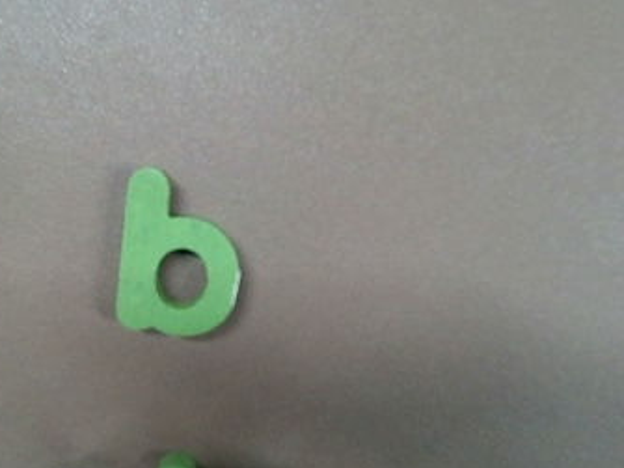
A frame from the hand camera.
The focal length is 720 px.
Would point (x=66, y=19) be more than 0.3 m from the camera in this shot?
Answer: no
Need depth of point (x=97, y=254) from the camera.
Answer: Looks like 14.7 cm.
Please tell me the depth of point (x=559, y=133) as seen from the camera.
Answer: The camera is 15.4 cm from point (x=559, y=133).
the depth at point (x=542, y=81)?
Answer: Close to 15.3 cm.
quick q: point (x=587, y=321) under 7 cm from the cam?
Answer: no
